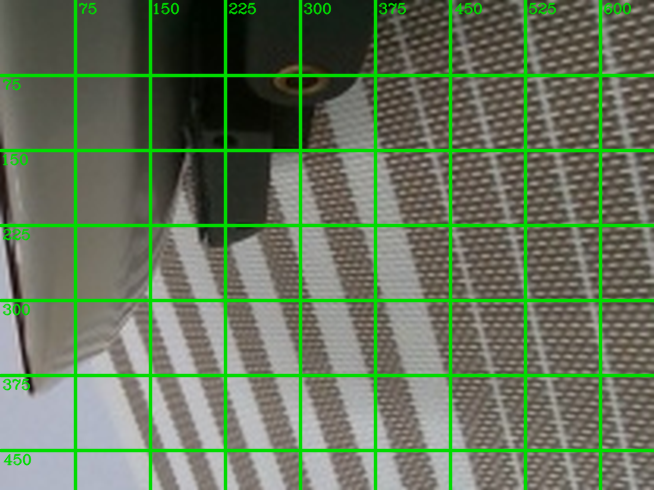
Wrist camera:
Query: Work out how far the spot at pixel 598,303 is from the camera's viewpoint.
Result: approx. 151 millimeters
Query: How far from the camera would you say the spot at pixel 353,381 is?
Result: approx. 193 millimeters
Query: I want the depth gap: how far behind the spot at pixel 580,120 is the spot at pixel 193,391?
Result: approx. 94 millimeters
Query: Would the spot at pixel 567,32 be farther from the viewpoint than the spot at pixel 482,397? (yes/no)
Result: no
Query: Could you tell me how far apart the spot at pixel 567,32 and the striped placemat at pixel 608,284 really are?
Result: approx. 51 millimeters
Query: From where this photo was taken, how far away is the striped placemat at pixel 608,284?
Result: approx. 148 millimeters
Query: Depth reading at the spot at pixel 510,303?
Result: approx. 161 millimeters
